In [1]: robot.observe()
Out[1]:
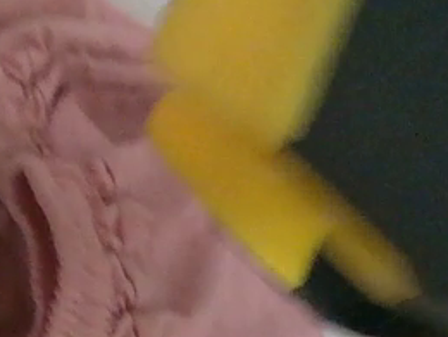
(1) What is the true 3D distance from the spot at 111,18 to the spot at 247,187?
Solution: roughly 5.5 inches
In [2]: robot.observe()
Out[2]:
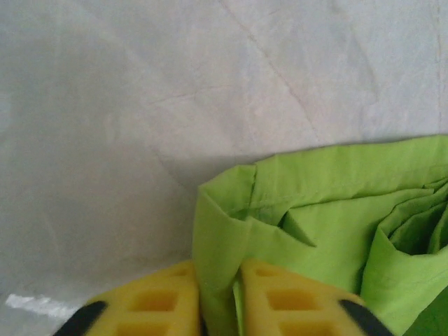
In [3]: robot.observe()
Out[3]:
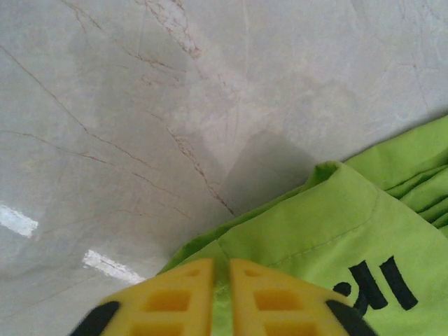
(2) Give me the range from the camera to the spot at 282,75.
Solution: roughly 3.7 inches
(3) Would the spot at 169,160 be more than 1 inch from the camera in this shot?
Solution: yes
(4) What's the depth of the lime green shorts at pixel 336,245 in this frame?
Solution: roughly 3.6 inches
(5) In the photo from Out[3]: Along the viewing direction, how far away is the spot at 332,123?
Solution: roughly 4.2 inches
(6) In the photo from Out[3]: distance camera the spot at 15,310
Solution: roughly 3.7 inches
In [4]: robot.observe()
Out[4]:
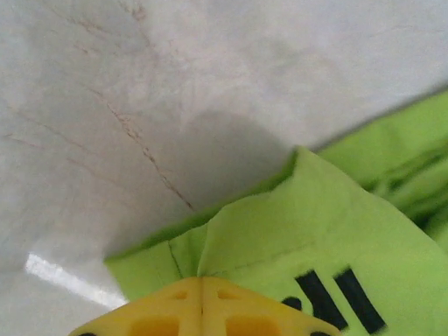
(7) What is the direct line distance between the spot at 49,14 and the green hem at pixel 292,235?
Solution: roughly 3.5 inches
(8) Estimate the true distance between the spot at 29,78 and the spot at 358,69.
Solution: roughly 3.9 inches
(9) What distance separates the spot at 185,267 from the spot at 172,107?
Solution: roughly 2.0 inches
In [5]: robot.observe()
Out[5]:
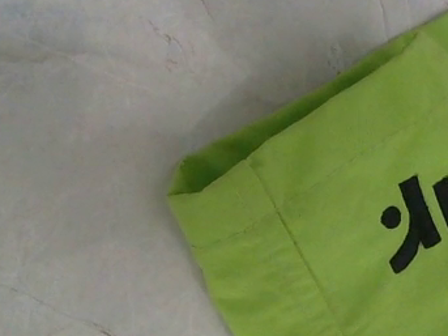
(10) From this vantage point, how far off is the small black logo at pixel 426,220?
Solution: roughly 6.5 inches
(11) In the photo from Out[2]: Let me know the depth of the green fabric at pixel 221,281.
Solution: roughly 3.0 inches
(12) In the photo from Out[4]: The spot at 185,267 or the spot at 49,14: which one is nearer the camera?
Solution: the spot at 49,14
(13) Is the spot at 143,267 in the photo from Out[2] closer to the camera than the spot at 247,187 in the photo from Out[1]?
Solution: yes
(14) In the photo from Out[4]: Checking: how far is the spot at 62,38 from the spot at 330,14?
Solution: roughly 3.0 inches
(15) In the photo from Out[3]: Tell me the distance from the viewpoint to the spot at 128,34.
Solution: roughly 3.1 inches
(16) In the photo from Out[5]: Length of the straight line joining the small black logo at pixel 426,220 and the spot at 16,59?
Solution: roughly 5.2 inches
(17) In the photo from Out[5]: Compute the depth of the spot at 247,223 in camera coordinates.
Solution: roughly 5.9 inches
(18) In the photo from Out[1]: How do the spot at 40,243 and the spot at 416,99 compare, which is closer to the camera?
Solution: the spot at 416,99
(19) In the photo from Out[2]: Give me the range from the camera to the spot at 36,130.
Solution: roughly 2.7 inches
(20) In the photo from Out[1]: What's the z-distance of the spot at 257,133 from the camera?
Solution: roughly 4.2 inches
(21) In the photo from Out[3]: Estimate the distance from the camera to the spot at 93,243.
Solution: roughly 3.8 inches
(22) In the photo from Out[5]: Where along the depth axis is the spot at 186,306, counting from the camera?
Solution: roughly 6.3 inches
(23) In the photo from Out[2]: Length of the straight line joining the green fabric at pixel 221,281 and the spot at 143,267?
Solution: roughly 1.3 inches
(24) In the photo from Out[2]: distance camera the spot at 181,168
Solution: roughly 3.5 inches
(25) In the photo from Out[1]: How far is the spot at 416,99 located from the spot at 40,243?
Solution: roughly 5.4 inches
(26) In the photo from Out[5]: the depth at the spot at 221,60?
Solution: roughly 5.8 inches
